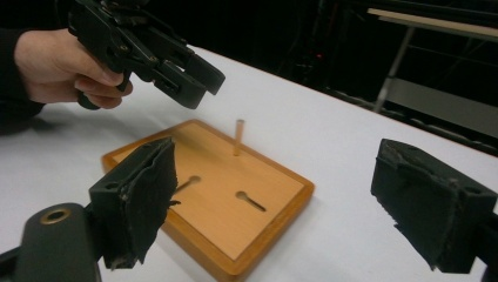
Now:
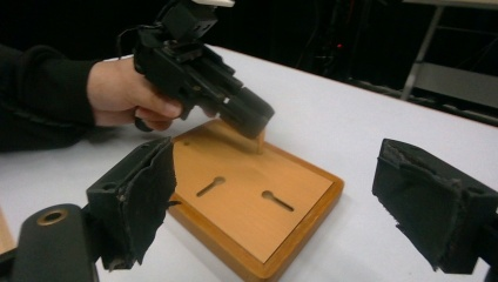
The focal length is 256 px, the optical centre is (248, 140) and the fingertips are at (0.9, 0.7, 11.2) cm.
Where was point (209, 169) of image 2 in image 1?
[185, 168]
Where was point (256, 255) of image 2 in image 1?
[227, 253]
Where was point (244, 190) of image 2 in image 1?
[219, 190]
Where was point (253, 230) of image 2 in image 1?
[225, 229]
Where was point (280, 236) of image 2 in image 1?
[252, 234]
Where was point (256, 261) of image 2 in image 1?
[227, 258]
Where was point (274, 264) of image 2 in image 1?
[244, 262]
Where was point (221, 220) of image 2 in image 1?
[194, 218]
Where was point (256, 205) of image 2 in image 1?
[230, 204]
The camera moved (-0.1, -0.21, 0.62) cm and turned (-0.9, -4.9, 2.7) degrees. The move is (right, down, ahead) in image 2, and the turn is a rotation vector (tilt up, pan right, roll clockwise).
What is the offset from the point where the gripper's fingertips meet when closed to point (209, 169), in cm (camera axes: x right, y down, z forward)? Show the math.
Same point in image 1: (185, 168)
Lens distortion: small
Corrected for the turn = (185, 168) rotated by (0.9, 4.9, -2.7) degrees = (209, 166)
Parallax in y = 166 - 169 = -3 px, too small to triangulate
Depth ≈ 23.9 cm
Right of the camera = (x - centre x) · depth / focal length = (209 - 248) · 23.9 / 256 = -3.6 cm
Down from the camera = (y - centre y) · depth / focal length = (169 - 140) · 23.9 / 256 = 2.7 cm
Offset = (right, down, depth) - fingertips = (-3.6, 2.7, 23.9) - (0.9, 0.7, 11.2) = (-4.5, 2.0, 12.7) cm
Between the fingers? no
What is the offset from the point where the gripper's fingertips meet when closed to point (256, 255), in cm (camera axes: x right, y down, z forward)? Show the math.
Same point in image 1: (227, 253)
Lens distortion: small
Corrected for the turn = (227, 253) rotated by (0.9, 4.9, -2.7) degrees = (254, 248)
Parallax in y = 248 - 255 = -7 px, too small to triangulate
Depth ≈ 16.8 cm
Right of the camera = (x - centre x) · depth / focal length = (256 - 248) · 16.8 / 256 = 0.5 cm
Down from the camera = (y - centre y) · depth / focal length = (255 - 140) · 16.8 / 256 = 7.5 cm
Offset = (right, down, depth) - fingertips = (0.5, 7.5, 16.8) - (0.9, 0.7, 11.2) = (-0.4, 6.8, 5.6) cm
Between the fingers? no
